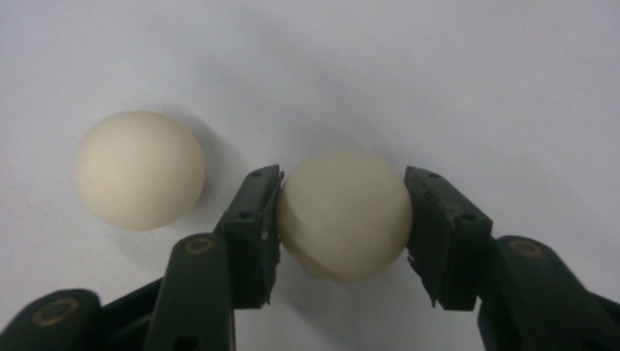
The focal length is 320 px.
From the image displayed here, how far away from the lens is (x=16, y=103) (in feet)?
0.419

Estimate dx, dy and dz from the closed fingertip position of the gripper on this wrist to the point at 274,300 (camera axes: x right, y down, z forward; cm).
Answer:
(-2.2, 4.2, 1.0)

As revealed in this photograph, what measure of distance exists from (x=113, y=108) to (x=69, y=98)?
0.060ft

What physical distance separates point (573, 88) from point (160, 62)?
196 mm

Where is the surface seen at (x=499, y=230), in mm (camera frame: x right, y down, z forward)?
(82, 24, 136)

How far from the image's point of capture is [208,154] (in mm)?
131

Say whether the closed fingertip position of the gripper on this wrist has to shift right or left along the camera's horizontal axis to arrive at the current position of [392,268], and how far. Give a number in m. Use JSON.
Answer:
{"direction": "right", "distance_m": 0.025}

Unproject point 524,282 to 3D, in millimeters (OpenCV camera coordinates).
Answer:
(38, 19, 56)

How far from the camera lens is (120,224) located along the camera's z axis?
0.322 ft

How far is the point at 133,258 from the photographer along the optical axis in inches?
4.73

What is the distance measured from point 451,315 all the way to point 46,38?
204 millimetres

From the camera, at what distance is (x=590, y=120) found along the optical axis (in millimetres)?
153

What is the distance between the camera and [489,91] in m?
0.151

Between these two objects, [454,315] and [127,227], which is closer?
[127,227]

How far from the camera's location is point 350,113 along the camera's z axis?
0.141 m

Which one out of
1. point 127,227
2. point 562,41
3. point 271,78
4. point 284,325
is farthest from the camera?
point 562,41

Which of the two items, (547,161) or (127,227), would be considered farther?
(547,161)

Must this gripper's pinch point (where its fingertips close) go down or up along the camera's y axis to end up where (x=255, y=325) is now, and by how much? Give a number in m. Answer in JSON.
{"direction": "down", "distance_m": 0.050}

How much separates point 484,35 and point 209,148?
0.143 metres

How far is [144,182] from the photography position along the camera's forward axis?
0.091 metres

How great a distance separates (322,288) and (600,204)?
133 mm

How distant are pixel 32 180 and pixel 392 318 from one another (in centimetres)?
15.0

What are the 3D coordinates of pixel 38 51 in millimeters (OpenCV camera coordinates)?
(-114, -52, 133)

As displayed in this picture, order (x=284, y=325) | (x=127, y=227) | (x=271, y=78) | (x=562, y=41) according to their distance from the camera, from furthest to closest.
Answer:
1. (x=562, y=41)
2. (x=271, y=78)
3. (x=284, y=325)
4. (x=127, y=227)

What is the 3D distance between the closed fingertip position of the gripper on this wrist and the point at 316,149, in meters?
0.030

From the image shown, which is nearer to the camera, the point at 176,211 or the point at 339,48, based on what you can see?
the point at 176,211

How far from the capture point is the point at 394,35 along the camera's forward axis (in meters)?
0.152
